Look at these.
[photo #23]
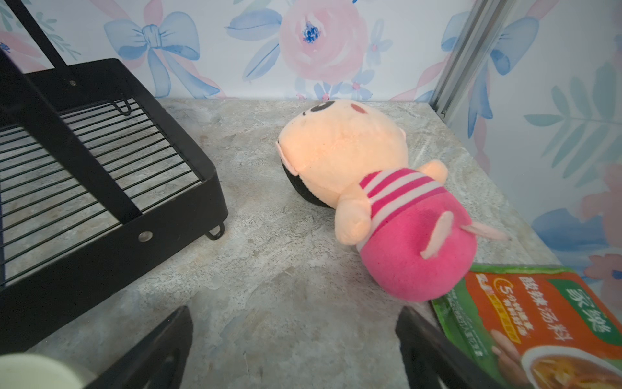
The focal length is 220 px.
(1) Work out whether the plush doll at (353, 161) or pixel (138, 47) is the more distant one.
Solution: Pixel (138, 47)
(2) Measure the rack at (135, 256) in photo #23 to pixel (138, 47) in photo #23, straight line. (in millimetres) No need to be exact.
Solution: ~363 mm
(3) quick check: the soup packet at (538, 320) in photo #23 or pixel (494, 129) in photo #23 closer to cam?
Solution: The soup packet at (538, 320) in photo #23
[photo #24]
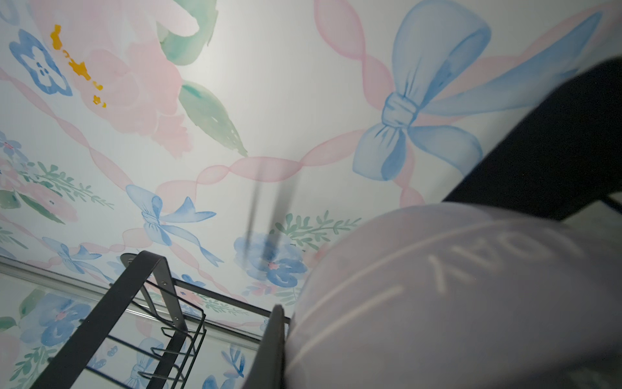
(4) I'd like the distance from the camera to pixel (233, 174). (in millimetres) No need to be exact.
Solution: ~280 mm
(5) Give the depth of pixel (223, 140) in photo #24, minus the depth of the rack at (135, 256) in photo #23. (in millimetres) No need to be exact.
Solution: 99 mm
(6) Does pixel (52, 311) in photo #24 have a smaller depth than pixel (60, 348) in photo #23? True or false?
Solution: False
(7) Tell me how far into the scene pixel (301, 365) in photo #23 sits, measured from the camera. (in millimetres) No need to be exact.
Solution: ~148 mm
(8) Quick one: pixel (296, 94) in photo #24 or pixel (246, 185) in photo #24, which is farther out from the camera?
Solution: Pixel (246, 185) in photo #24
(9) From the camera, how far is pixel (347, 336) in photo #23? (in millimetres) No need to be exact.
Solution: ~159 mm
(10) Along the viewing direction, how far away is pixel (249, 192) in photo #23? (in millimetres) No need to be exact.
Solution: ~245 mm
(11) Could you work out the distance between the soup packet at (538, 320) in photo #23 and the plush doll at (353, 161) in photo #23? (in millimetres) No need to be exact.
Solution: ~178 mm
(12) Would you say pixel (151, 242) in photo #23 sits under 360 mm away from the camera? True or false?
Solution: True
